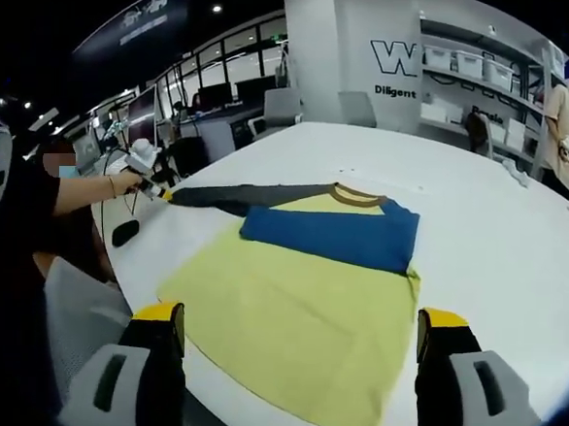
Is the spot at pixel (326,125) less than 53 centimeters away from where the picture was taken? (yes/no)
no
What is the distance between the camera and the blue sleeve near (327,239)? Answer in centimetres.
34.5 centimeters
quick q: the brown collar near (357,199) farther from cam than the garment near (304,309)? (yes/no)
yes
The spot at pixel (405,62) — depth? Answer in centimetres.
161.9 centimeters
